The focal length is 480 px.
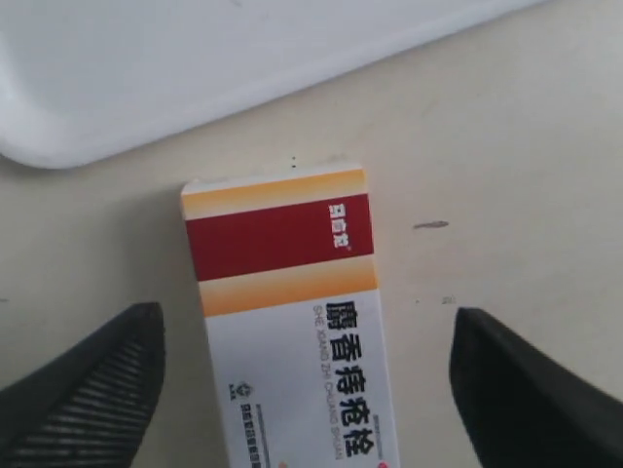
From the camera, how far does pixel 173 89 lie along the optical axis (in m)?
0.168

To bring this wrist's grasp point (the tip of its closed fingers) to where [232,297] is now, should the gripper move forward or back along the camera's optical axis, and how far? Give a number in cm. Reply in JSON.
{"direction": "forward", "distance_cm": 3.3}

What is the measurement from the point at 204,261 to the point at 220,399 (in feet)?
0.153

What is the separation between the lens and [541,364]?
90 millimetres

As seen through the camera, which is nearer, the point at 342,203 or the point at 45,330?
the point at 342,203

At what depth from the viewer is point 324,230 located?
0.497ft

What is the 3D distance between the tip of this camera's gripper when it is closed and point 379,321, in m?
0.044

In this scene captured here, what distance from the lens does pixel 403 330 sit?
192 mm

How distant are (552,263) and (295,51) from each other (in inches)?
5.10

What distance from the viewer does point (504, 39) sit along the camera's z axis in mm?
177

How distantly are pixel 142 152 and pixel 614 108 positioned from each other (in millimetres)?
177

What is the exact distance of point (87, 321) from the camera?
0.182 m

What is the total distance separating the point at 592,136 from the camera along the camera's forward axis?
0.185 m

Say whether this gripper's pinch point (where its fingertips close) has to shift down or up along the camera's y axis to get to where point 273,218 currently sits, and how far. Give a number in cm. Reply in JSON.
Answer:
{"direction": "up", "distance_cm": 3.0}

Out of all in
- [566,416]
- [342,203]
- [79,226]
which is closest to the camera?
[566,416]

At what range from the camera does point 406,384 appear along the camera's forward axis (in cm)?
19.6

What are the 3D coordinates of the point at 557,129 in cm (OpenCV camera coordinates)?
(9.4, -3.2, 18.4)

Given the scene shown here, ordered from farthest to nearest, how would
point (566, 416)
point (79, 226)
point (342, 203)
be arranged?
point (79, 226) → point (342, 203) → point (566, 416)

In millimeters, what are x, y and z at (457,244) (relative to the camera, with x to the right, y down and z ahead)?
(58, 12, 188)

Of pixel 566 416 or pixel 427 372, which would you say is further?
pixel 427 372

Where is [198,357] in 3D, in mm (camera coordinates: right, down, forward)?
(-43, 56, 187)

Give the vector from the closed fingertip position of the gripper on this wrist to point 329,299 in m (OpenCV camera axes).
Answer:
(0.005, -0.004, 0.035)

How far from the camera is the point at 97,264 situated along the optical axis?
17.8cm

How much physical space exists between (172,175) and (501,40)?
13.0 centimetres

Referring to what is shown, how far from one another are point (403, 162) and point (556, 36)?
7.2 cm

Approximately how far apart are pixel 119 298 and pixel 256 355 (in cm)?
6.1
